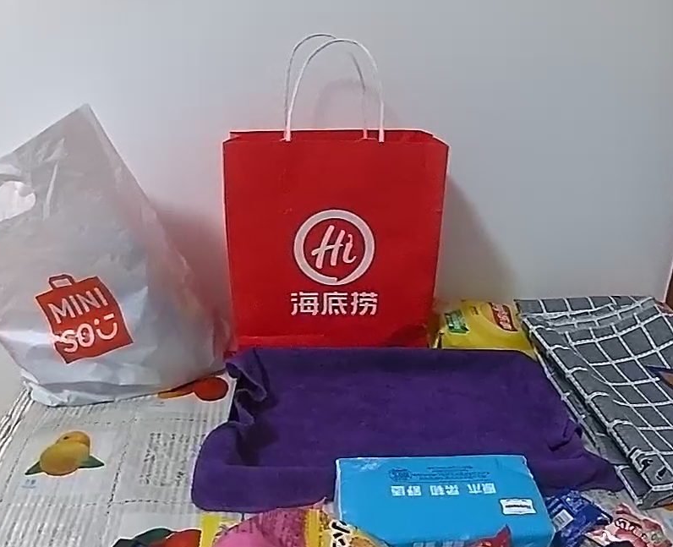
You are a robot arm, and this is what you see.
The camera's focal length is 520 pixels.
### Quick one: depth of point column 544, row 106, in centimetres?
64.2 centimetres

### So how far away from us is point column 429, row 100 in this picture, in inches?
24.8 inches

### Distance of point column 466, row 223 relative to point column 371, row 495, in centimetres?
44.2 centimetres

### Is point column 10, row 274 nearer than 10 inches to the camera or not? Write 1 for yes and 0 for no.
0

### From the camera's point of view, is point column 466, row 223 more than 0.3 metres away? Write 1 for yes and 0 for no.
1

